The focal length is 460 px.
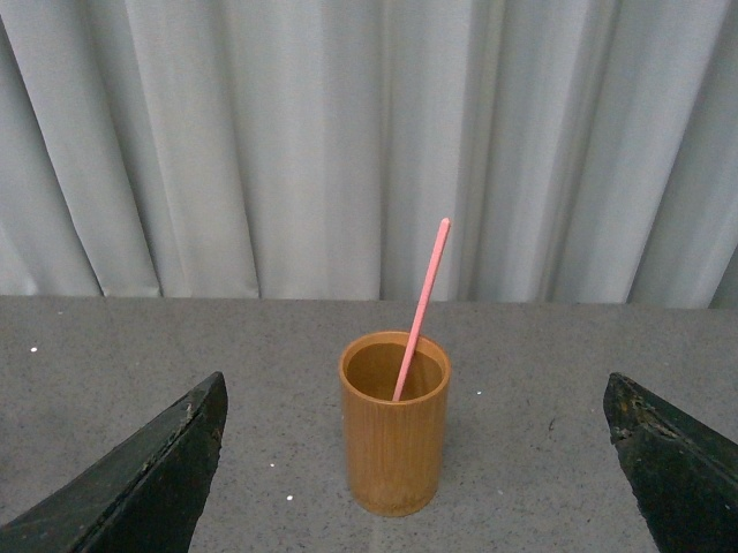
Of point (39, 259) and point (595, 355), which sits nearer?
point (595, 355)

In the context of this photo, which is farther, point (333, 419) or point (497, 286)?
point (497, 286)

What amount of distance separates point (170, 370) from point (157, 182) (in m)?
0.237

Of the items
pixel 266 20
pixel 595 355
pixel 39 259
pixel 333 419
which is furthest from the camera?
pixel 39 259

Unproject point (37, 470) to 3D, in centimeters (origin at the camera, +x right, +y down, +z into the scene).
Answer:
(-29.9, 17.0, 40.9)

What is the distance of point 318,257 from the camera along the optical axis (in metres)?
0.622

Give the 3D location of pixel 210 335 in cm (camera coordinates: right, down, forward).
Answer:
(-20.0, 6.8, 57.5)

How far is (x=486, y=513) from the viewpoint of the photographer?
1.224ft

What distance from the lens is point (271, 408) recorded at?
1.548ft

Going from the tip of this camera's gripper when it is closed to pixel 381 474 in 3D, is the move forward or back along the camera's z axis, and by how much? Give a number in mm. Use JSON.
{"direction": "forward", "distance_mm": 245}

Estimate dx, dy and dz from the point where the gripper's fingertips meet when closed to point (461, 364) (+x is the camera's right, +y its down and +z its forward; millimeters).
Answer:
(99, 73, 430)

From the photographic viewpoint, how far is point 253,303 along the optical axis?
2.087 feet

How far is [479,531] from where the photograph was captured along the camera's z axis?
1.181 ft

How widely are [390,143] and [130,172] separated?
0.332 meters

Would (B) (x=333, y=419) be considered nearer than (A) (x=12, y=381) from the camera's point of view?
Yes

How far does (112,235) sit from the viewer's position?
0.591 meters

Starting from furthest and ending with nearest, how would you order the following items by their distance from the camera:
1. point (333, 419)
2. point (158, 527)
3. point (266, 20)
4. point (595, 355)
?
point (595, 355)
point (266, 20)
point (333, 419)
point (158, 527)

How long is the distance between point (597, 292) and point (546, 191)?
0.634 feet

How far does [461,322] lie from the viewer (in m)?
0.608

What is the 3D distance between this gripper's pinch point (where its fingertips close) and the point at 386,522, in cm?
31.6

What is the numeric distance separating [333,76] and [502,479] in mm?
435

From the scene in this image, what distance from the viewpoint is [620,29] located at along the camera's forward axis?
1.704 ft

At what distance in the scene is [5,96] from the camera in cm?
51.0

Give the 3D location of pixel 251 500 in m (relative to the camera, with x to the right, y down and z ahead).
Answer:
(-0.099, 0.184, 0.383)

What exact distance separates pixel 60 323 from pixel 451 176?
1.767 ft

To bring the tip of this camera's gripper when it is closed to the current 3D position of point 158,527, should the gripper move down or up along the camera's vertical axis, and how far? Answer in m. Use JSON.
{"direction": "down", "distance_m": 0.017}

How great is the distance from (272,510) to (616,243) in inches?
21.48
